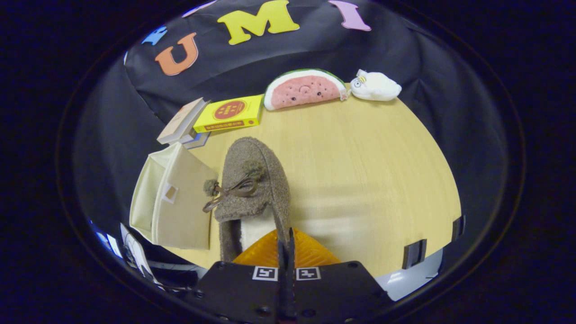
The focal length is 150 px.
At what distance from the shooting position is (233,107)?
1.697 ft

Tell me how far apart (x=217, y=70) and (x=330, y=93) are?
649 millimetres

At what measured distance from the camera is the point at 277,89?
443 millimetres

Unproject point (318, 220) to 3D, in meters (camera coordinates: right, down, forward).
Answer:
(0.053, 0.131, 0.272)

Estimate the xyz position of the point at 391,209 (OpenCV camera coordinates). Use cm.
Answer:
(21.7, 11.3, 24.8)

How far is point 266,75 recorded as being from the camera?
635 mm

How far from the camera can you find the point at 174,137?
44.0cm

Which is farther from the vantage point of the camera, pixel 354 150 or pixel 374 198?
pixel 354 150

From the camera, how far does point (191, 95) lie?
65.8cm

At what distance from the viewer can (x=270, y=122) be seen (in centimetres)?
50.5

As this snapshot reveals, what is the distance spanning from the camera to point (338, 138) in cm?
40.0

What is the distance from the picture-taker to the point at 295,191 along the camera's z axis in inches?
12.79

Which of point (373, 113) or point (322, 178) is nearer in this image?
point (322, 178)

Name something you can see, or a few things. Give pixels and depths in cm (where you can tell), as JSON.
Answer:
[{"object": "watermelon plush", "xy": [303, 90], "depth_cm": 43.7}, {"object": "fuzzy brown shoe", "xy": [252, 180]}, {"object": "beige fabric storage box", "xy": [175, 202], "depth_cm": 22.2}, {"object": "white plush", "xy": [375, 86], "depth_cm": 38.1}, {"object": "wooden table", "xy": [369, 153], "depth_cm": 35.0}, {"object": "yellow book", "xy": [231, 112], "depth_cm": 49.7}]

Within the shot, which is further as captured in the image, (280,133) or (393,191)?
(280,133)

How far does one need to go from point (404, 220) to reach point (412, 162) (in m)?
0.19

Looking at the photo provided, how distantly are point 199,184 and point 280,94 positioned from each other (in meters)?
0.42

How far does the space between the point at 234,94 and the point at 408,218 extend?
100.2 centimetres
